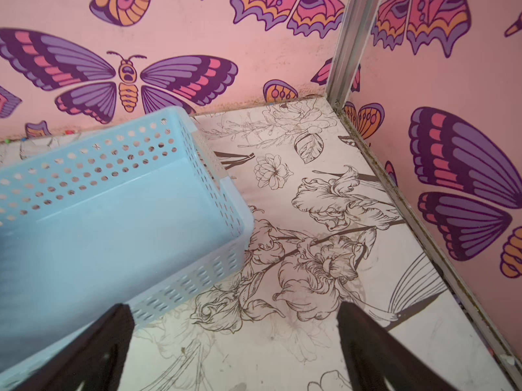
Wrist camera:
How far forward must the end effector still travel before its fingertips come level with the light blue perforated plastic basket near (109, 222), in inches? The light blue perforated plastic basket near (109, 222): 7 inches.
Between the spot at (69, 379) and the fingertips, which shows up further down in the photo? In the photo, the spot at (69, 379) appears further down.
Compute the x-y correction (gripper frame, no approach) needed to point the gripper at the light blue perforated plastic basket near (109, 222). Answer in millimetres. To center the light blue perforated plastic basket near (109, 222) on the tool axis, the gripper moves 170 millimetres left and 78 millimetres down.
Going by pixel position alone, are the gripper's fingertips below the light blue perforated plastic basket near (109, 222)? Yes.
